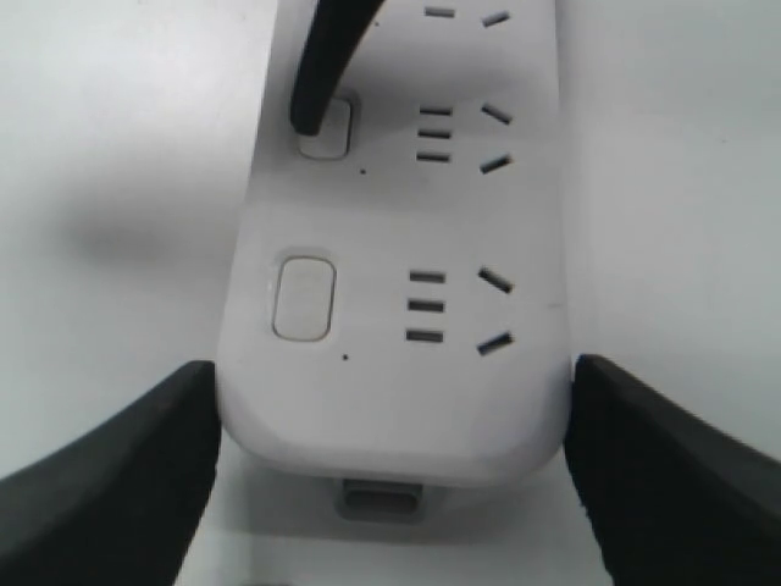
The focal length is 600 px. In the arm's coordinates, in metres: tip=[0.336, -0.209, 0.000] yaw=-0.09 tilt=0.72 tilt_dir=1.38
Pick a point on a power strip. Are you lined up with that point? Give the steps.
Power strip: pixel (403, 402)
Spot straight below the gripper: (396, 426)
Gap right in the image ≈ -0.001 m
Gap up in the image ≈ 0.002 m
Image right, in the arm's axes = (cos(yaw), sin(yaw)) = (cos(-0.09), sin(-0.09)) = (0.996, -0.090)
Image up, in the arm's axes = (-sin(yaw), cos(yaw)) = (0.090, 0.996)
Move = gap right · image right + gap up · image up = -0.001 · (0.996, -0.090) + 0.002 · (0.090, 0.996) = (-0.001, 0.002) m
Target = tip + move = (0.336, -0.209) + (-0.001, 0.002) = (0.335, -0.207) m
Length of the move = √((-0.001)² + 0.002²) = 0.002 m
Lined up (within 0.02 m)? 0.002 < 0.02, so yes
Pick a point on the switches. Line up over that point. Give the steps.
Switches: pixel (328, 137)
Spot straight below the gripper: (396, 426)
Gap right in the image ≈ -0.015 m
Gap up in the image ≈ 0.055 m
Image right, in the arm's axes = (cos(yaw), sin(yaw)) = (cos(-0.09), sin(-0.09)) = (0.996, -0.090)
Image up, in the arm's axes = (-sin(yaw), cos(yaw)) = (0.090, 0.996)
Move = gap right · image right + gap up · image up = -0.015 · (0.996, -0.090) + 0.055 · (0.090, 0.996) = (-0.010, 0.056) m
Target = tip + move = (0.336, -0.209) + (-0.010, 0.056) = (0.326, -0.153) m
Length of the move = √((-0.010)² + 0.056²) = 0.057 m
Lined up to begin with (within 0.02 m)? 0.057 ≥ 0.02, so no
